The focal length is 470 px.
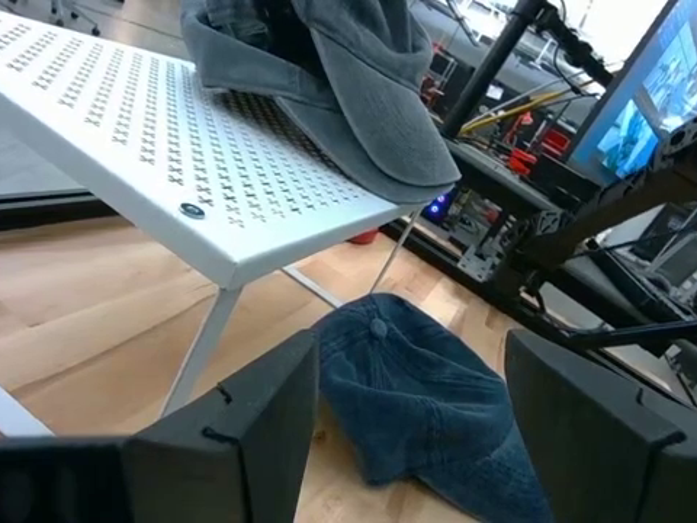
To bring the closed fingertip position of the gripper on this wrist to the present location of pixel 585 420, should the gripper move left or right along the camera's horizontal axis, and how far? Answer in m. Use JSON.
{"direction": "right", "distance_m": 0.021}

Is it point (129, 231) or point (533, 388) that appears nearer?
point (533, 388)

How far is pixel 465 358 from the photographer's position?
428mm

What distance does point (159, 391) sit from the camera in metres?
0.308

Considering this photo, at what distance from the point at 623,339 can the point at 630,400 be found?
2.436ft

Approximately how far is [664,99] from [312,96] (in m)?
1.100

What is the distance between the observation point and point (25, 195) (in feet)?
1.286

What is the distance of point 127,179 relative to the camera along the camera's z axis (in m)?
0.174

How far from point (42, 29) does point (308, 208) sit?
19.7cm

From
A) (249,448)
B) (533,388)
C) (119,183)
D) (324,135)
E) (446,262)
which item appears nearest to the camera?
(249,448)

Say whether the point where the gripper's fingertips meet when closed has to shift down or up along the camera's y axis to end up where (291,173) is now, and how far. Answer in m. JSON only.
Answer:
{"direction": "up", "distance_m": 0.070}

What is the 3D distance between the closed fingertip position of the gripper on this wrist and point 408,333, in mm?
317

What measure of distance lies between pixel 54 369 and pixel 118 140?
0.166 m

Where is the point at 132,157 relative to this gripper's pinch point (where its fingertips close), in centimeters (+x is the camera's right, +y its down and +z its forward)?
(-10.2, -6.2, 8.3)

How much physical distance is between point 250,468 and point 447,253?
779 mm

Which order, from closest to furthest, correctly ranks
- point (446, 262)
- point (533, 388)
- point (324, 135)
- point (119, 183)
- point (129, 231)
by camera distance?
point (533, 388)
point (119, 183)
point (324, 135)
point (129, 231)
point (446, 262)

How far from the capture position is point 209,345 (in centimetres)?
18.6

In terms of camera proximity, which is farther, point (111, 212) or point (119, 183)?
point (111, 212)

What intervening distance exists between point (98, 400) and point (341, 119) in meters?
0.234

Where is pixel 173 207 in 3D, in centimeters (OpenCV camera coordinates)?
(-6.3, -2.0, 17.4)

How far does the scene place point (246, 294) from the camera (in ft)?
1.502

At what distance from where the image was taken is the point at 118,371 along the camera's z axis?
0.308 metres

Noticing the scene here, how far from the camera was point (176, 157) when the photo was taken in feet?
0.699

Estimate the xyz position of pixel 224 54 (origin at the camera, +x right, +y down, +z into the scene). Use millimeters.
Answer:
(-80, -134, 309)

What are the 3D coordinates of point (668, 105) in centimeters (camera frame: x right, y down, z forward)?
(77.3, -37.7, 109.0)

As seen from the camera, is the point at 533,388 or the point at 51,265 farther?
the point at 51,265

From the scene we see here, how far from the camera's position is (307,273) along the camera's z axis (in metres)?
0.558
